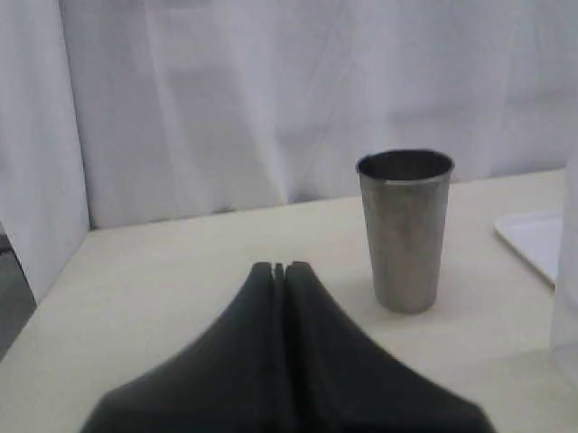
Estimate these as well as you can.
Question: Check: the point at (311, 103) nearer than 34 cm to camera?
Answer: No.

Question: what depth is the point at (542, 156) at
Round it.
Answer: I'd estimate 72 cm.

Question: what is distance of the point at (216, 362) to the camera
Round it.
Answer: The depth is 7 cm.

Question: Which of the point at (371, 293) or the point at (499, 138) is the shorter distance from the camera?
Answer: The point at (371, 293) is closest.

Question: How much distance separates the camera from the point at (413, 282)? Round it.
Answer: I'd estimate 43 cm.

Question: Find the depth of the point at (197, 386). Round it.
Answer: 6 cm, roughly.

